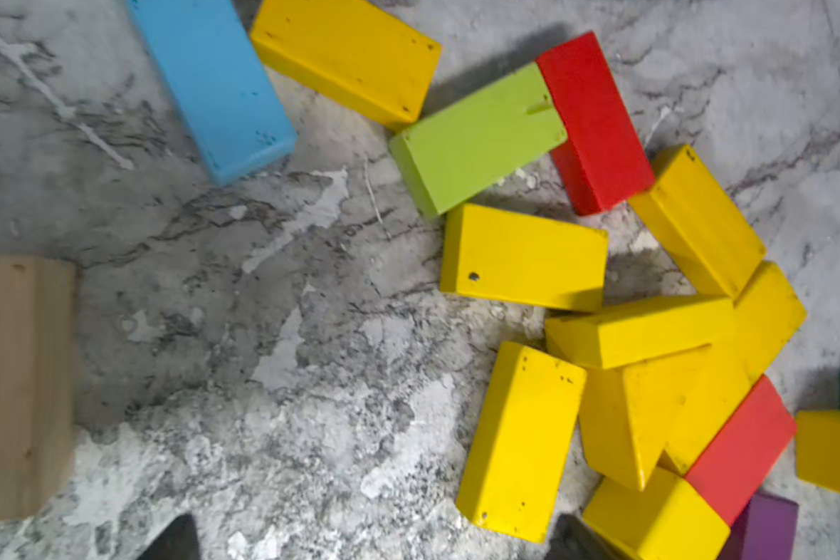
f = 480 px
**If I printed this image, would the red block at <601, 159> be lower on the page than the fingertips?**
no

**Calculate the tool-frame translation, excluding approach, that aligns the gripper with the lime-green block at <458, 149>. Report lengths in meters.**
right 0.031 m, up 0.048 m

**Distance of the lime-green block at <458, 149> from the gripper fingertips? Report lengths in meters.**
around 0.113 m

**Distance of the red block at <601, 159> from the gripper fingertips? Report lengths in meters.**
around 0.147 m

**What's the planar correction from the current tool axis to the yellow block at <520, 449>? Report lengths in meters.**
right 0.052 m, down 0.038 m

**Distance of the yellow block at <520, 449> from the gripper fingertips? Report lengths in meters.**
around 0.086 m

